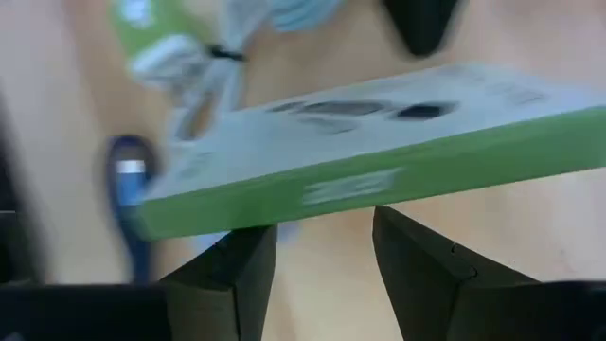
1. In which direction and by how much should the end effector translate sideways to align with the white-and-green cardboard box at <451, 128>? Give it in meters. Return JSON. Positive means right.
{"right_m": 0.023}
